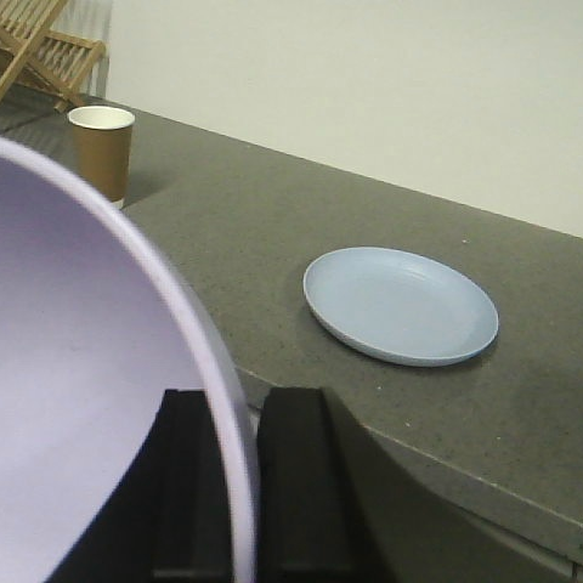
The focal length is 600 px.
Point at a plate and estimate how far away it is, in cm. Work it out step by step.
Location: (395, 304)
Edges: (303, 281), (496, 333)
Size in the image = √((496 - 303)² + (333 - 281)²) = 200 px
Real size ≈ 21.9 cm
Distance = focal length · real size / size in the image = 600 · 21.9 / 200 = 65.7 cm
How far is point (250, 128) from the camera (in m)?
1.174
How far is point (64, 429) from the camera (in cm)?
14.9
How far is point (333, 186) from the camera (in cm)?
103.7
